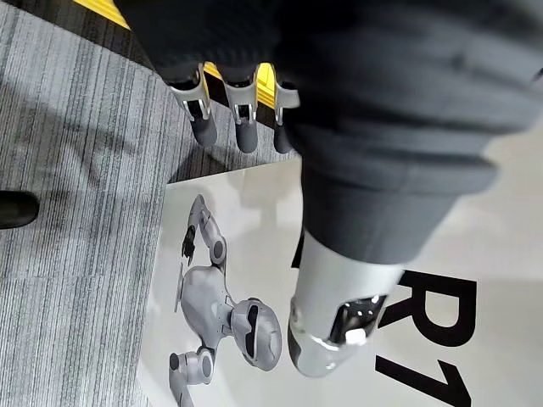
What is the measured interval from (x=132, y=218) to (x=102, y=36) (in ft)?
1.267

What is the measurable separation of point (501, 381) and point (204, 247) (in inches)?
15.44

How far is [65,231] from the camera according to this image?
49.2 cm

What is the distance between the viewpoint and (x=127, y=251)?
0.560 m

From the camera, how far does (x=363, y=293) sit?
2.79 inches

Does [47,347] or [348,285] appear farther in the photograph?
[47,347]

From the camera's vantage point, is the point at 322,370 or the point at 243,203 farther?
the point at 243,203

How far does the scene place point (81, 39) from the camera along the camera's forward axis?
508mm

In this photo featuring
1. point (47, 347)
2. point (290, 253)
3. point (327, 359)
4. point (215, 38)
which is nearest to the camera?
point (215, 38)

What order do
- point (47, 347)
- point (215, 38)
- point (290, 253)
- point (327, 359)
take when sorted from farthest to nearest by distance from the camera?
point (47, 347) → point (290, 253) → point (327, 359) → point (215, 38)

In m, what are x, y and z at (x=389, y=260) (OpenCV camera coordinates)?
(0.028, 0.013, 0.066)

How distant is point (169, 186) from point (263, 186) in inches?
13.95

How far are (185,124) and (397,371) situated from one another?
0.660m

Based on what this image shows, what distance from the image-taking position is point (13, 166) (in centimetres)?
44.2

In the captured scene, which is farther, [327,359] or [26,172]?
[26,172]

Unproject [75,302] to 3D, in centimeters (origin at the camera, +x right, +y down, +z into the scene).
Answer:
(-40.4, 18.3, 50.0)

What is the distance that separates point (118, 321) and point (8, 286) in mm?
200

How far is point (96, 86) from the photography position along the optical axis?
52.4cm

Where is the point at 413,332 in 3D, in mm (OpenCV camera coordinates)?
(98, 90, 187)

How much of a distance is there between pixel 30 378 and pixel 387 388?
0.620 m

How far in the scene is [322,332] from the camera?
0.273 ft

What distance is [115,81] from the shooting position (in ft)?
1.798

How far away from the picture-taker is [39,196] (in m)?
0.466
